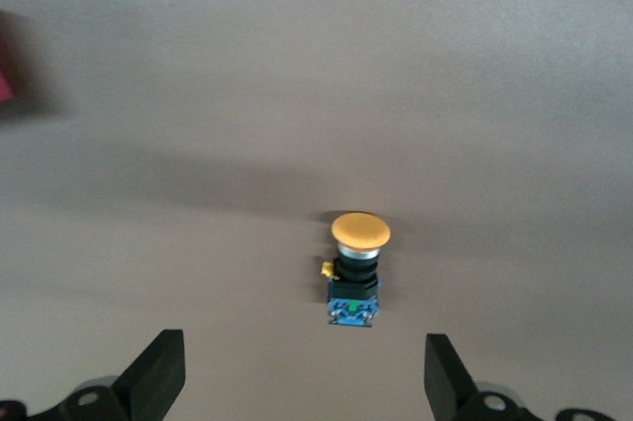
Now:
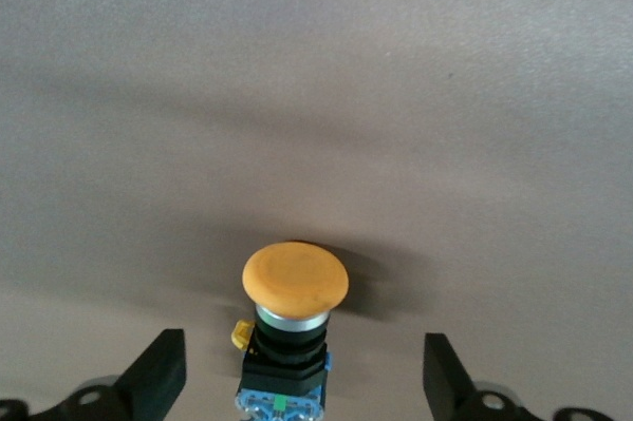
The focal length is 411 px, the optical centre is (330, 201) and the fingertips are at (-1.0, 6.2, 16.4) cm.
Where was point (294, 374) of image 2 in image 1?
[362, 286]
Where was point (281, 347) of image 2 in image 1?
[354, 270]
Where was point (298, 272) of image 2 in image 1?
[363, 226]
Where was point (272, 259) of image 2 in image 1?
[348, 220]
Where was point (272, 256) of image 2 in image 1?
[348, 219]
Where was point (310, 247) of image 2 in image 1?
[369, 214]
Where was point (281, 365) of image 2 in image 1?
[354, 281]
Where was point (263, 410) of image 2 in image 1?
[343, 312]
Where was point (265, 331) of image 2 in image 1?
[344, 260]
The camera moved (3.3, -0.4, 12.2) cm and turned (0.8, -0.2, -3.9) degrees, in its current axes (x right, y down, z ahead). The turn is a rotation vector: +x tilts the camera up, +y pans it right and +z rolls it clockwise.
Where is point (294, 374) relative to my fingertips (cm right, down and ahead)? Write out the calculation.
In image 1: (362, 286)
Lens distortion: small
With the camera's turn undone = (362, 286) rotated by (-0.8, 0.2, 3.9) degrees = (357, 294)
Shift in y = 294 - 374 = -80 px
Pixels from centre = 294 - 201 = 93 px
Depth = (focal length * move down - pixels from centre * move ahead) / shift = (411 * (-0.4) - 93 * 12.2) / (-80) = (-164.4 - 1134.6) / (-80) = -1299 / (-80) = 16.2 cm
Right of the camera = (x - centre x) * depth / focal length = (294 - 330) * 16.2 / 411 = -1.4 cm
Down from the camera = (y - centre y) * depth / focal length = (374 - 201) * 16.2 / 411 = 6.8 cm
Offset = (right, down, depth) - fingertips = (-1.4, 6.8, 16.2) - (-1.0, 6.2, 16.4) = (-0.4, 0.6, -0.2) cm
Between the fingers? yes
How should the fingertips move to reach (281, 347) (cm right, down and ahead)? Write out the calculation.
In image 1: (354, 270)
Lens distortion: small
With the camera's turn undone = (354, 270) rotated by (-0.8, 0.2, 3.9) degrees = (351, 277)
Shift in x = 351 - 281 = 70 px
Pixels from centre = 351 - 330 = 21 px
Depth = (focal length * move right - pixels from centre * move ahead) / shift = (411 * 3.3 - 21 * 12.2) / 70 = (1356.3 - 256.2) / 70 = 1100.1 / 70 = 15.7 cm
Right of the camera = (x - centre x) * depth / focal length = (281 - 330) * 15.7 / 411 = -1.9 cm
Down from the camera = (y - centre y) * depth / focal length = (347 - 201) * 15.7 / 411 = 5.6 cm
Offset = (right, down, depth) - fingertips = (-1.9, 5.6, 15.7) - (-1.0, 6.2, 16.4) = (-0.9, -0.6, -0.7) cm
Between the fingers? yes
